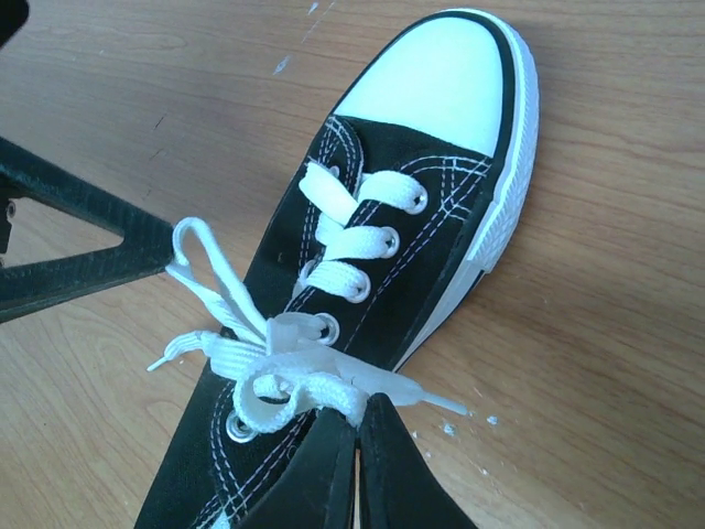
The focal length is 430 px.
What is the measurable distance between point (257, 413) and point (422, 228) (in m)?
0.075

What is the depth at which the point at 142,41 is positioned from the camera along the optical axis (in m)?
0.324

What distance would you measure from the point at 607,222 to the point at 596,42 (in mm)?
75

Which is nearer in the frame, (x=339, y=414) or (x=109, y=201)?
(x=339, y=414)

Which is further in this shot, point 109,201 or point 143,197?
point 143,197

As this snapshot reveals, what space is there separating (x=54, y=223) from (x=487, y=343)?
1.012 feet

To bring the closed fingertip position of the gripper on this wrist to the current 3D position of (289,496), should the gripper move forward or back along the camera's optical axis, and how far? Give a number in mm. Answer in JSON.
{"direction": "back", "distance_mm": 41}

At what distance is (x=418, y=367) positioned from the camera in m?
0.161

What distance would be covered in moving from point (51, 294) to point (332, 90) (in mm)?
157

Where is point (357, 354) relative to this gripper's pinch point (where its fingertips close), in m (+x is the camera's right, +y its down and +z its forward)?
(0.000, -0.006, 0.036)

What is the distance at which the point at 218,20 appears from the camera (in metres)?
0.286

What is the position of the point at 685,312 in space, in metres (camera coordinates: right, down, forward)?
(0.101, 0.015, 0.130)

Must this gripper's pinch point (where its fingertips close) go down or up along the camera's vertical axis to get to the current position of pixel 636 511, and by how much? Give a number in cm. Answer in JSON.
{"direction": "down", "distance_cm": 3.7}

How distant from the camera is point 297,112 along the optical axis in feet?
0.747

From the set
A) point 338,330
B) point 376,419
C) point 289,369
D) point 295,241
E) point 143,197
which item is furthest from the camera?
point 143,197

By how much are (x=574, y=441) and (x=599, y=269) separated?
5.6 centimetres

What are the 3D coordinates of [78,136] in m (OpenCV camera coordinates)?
(-0.210, -0.098, 0.327)

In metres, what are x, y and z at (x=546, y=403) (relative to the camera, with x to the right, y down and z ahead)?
(0.063, 0.046, 0.139)

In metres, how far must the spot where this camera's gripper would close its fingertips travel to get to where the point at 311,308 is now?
0.040

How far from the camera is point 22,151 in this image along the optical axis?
12.8 cm

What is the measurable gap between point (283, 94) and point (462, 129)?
0.446 ft

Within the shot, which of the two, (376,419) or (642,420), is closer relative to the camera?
(376,419)

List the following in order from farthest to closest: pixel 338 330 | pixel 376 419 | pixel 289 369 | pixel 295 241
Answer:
pixel 295 241, pixel 338 330, pixel 289 369, pixel 376 419

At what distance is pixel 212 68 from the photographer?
0.274 metres

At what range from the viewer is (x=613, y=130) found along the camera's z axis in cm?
15.4

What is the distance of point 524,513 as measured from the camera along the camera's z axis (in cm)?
13.4

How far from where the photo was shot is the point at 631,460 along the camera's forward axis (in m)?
0.126
